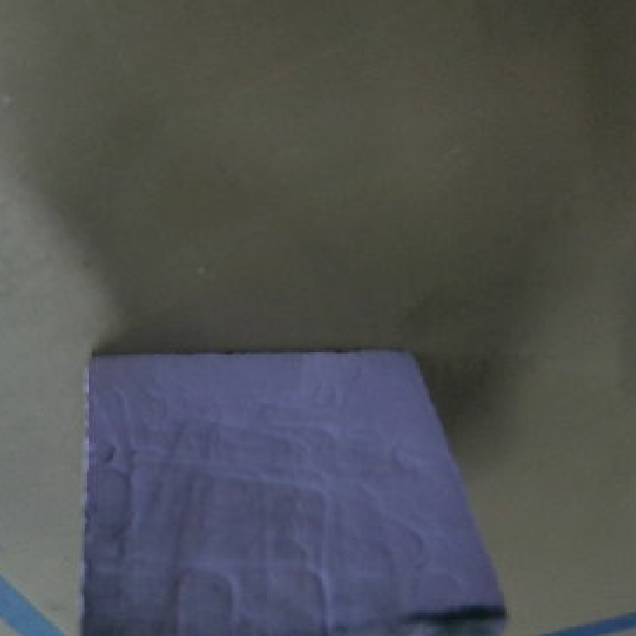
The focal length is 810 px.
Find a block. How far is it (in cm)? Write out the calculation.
Pixel: (295, 608)
Opposite edges: (85, 574), (490, 566)
Size in the image = sqrt((490 - 85)**2 + (574 - 566)**2) = 405 px
True size ~ 6.0 cm
Depth = focal length * true size / size in the image = 810 * 6.0 / 405 = 12.0 cm
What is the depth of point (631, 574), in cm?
22.8
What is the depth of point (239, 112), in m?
0.119
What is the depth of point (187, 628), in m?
0.112
